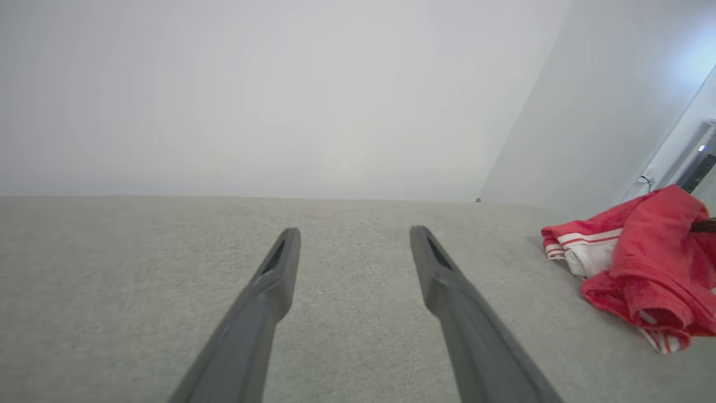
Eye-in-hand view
Input: Tell me whether point (361, 25) is closer to the camera than point (547, 83). Answer in JSON.
Output: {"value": true}
Input: Nearer to camera: point (137, 57), or point (455, 109)? Answer in JSON.
Output: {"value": "point (137, 57)"}
Input: what depth is point (152, 77) at
(Unit: inches) Answer in JSON.
Output: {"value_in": 14.7}
Input: the depth at point (346, 196)? (Unit: inches) Answer in JSON.
Output: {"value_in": 23.5}
Input: Along the viewing direction, how far away is point (68, 130)? (Unit: inches) Answer in JSON.
Output: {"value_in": 14.3}
